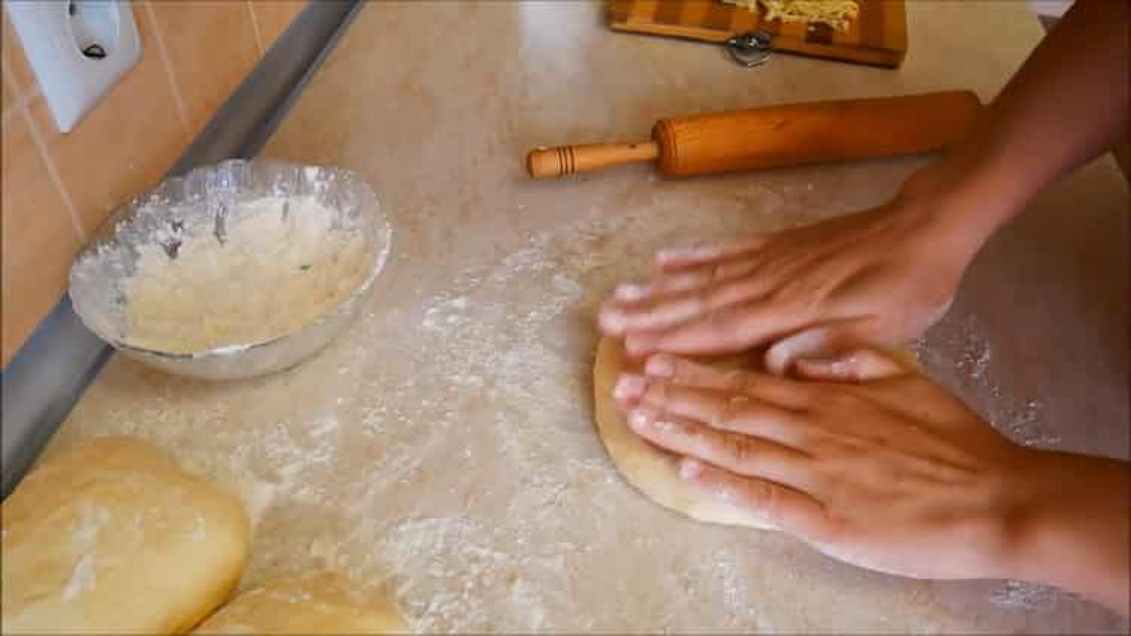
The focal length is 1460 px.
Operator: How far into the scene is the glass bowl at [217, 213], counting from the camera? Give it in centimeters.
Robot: 83.0 cm
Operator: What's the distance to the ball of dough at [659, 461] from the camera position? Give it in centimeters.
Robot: 73.8 cm
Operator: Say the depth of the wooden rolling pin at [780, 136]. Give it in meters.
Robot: 0.908 m
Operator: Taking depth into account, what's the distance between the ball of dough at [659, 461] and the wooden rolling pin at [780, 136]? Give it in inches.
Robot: 10.5 in
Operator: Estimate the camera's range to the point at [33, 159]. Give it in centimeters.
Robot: 72.5 cm
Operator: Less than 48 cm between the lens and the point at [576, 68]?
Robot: nope
